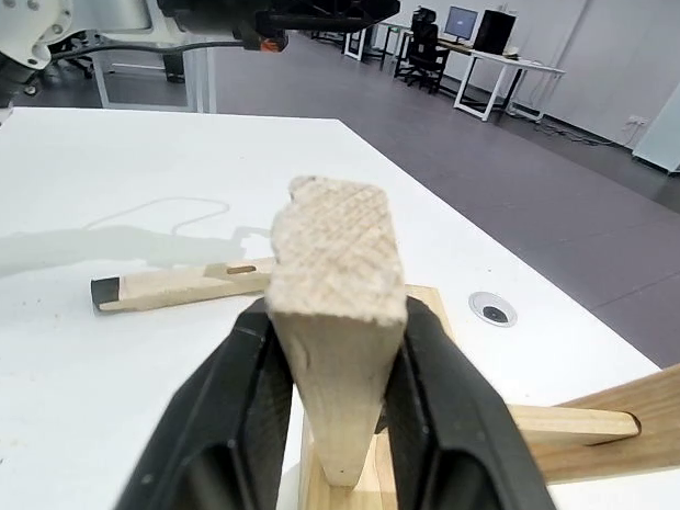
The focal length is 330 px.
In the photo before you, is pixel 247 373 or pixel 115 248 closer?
pixel 247 373

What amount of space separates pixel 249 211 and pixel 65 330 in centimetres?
25.1

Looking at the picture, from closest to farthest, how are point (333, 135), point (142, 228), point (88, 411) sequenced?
point (88, 411)
point (142, 228)
point (333, 135)

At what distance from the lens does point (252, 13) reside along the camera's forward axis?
0.234m

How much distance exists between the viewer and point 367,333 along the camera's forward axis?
0.201 ft

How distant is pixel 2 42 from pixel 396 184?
0.518m

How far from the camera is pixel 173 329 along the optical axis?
0.952 feet

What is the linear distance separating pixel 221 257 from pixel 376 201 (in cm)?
33.1

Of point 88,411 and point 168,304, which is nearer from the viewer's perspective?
point 88,411

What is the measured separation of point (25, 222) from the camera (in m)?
0.363

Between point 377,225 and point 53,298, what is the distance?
34.1cm

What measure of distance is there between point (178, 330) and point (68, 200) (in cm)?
25.6

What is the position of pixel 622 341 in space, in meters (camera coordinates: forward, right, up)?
(0.386, 0.335, -0.103)

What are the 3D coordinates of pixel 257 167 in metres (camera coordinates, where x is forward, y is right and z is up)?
(0.574, -0.140, 0.148)

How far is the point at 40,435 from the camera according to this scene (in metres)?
0.207

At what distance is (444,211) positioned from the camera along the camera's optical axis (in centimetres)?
57.1

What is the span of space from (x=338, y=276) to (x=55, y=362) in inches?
11.49

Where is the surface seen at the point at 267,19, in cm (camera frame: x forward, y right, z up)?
(23.3, -4.9, 15.7)

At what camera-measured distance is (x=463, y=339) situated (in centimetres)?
34.4

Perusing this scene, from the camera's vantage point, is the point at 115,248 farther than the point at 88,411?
Yes

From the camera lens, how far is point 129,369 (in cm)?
25.4

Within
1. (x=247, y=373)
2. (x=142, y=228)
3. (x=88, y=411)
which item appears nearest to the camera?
(x=247, y=373)

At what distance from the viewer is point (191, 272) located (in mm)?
318
